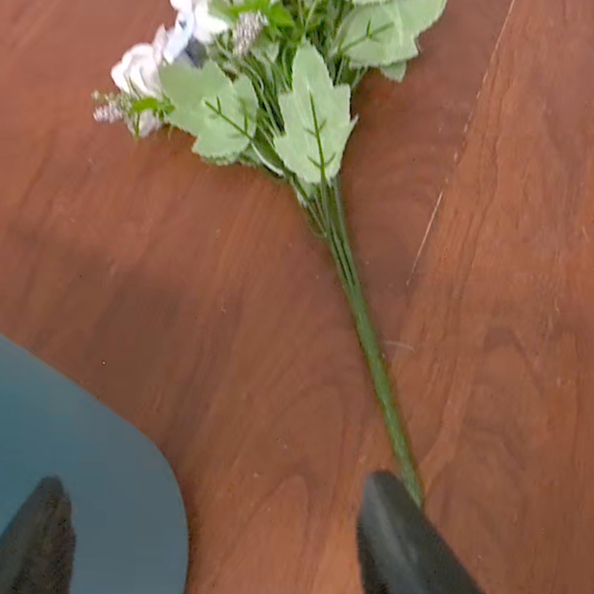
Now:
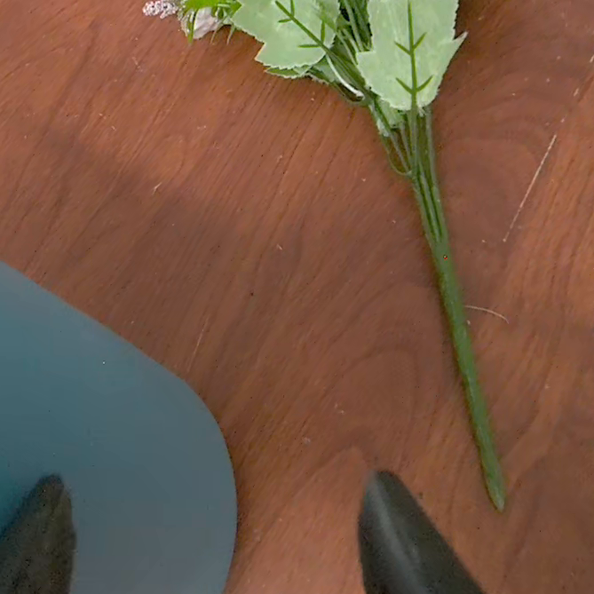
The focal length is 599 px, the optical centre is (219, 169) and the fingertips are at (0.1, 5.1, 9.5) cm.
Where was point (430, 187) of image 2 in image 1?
[343, 245]
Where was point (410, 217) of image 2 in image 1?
[330, 272]
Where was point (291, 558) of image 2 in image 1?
[249, 580]
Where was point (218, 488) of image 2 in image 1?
[174, 530]
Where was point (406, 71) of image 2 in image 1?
[314, 150]
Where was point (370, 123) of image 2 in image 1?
[292, 196]
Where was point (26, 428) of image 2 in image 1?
[21, 460]
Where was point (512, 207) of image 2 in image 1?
[412, 255]
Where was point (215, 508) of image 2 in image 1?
[171, 547]
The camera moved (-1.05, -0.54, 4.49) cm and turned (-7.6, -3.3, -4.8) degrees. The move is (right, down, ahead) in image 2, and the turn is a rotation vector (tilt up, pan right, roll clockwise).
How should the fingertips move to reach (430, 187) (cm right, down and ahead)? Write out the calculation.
Match in image 1: (343, 245)
Lens distortion: small
Without the rotation = (343, 245) rotated by (7.6, 3.3, 4.8) degrees = (375, 177)
Shift in x = 375 − 430 = -55 px
Pixels from centre = 375 − 219 = 156 px
Depth = (focal length × move right − pixels from centre × move ahead) / shift = (599 × (-1.05) − 156 × 4.49) / (-55) = (-628.95 − 700.44) / (-55) = -1329.39 / (-55) = 24.2 cm
Right of the camera = (x − centre x) × depth / focal length = (430 − 219) × 24.2 / 599 = 8.5 cm
Down from the camera = (y − centre y) × depth / focal length = (187 − 169) × 24.2 / 599 = 0.7 cm
From the fingertips = (right, down, depth) − fingertips = (8.5, 0.7, 24.2) − (0.1, 5.1, 9.5) = (8.4, -4.4, 14.7) cm
Between the fingers? no
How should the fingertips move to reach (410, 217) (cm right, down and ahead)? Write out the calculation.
Match in image 1: (330, 272)
Lens distortion: small
Without the rotation = (330, 272) rotated by (7.6, 3.3, 4.8) degrees = (358, 203)
Shift in x = 358 − 410 = -52 px
Pixels from centre = 358 − 219 = 139 px
Depth = (focal length × move right − pixels from centre × move ahead) / shift = (599 × (-1.05) − 139 × 4.49) / (-52) = (-628.95 − 624.11) / (-52) = -1253.06 / (-52) = 24.1 cm
Right of the camera = (x − centre x) × depth / focal length = (410 − 219) × 24.1 / 599 = 7.7 cm
Down from the camera = (y − centre y) × depth / focal length = (217 − 169) × 24.1 / 599 = 1.9 cm
From the fingertips = (right, down, depth) − fingertips = (7.7, 1.9, 24.1) − (0.1, 5.1, 9.5) = (7.6, -3.2, 14.6) cm
Between the fingers? no
